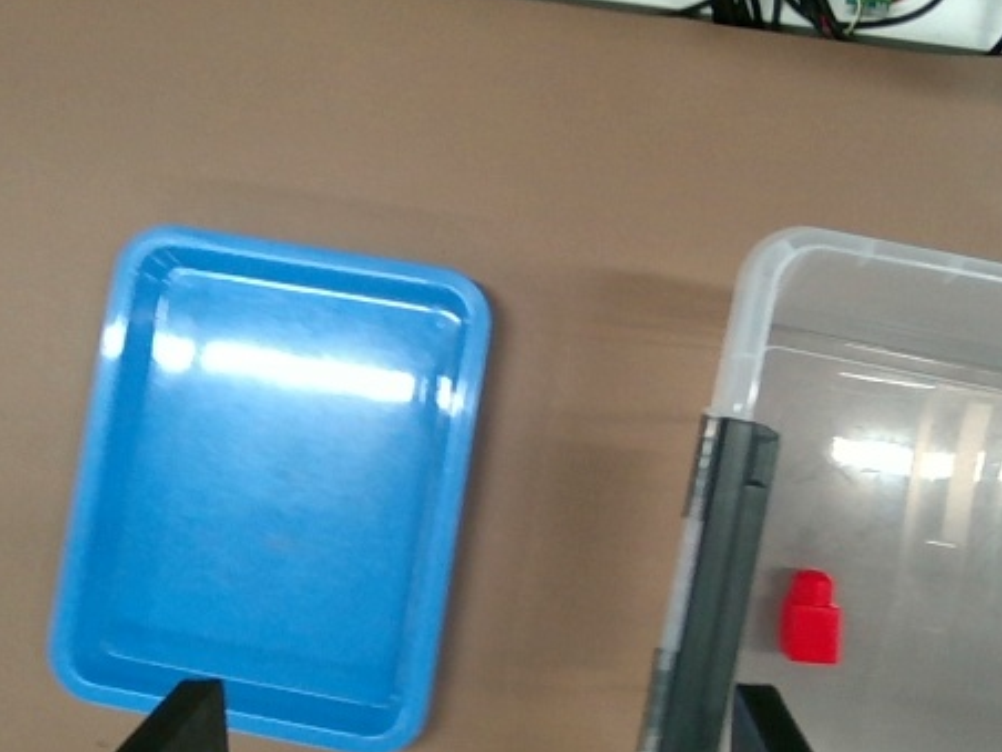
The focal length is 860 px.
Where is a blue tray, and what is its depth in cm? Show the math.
Position in the image: (275, 453)
Opposite edges: (230, 722), (309, 249)
Apparent size = sqrt((309 - 230)**2 + (722 - 249)**2) = 480 px
Physical size ~ 32.4 cm
Distance from the camera = focal length * physical size / apparent size = 860 * 32.4 / 480 = 58.0 cm
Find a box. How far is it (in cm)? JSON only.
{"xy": [936, 389], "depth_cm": 57.7}
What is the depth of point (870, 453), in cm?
57.9
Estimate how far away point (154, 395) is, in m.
0.608
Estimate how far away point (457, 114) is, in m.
0.604
